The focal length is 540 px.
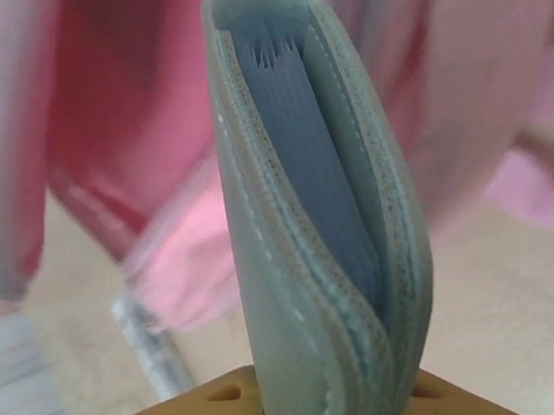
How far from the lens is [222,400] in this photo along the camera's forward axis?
7.9cm

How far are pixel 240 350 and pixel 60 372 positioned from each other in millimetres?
504

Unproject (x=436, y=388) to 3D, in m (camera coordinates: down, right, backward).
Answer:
(0.027, 0.024, -0.079)

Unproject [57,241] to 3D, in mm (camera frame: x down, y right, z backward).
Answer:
(39, -252, -643)

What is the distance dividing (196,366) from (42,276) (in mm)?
369

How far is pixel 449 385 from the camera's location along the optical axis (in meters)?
0.081

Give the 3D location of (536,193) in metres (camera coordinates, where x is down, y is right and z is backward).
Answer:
(-0.005, 0.099, -0.195)

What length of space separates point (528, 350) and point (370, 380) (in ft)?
0.632

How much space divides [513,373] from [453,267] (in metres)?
0.051

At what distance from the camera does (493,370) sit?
0.229 m

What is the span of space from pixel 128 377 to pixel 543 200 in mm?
498

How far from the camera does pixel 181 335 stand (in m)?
0.455

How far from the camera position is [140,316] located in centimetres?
49.1

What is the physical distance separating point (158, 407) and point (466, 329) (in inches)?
7.47

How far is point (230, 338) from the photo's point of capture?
394mm

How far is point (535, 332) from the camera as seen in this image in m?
0.210

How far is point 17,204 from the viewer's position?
18.1 centimetres

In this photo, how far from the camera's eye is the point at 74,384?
746mm
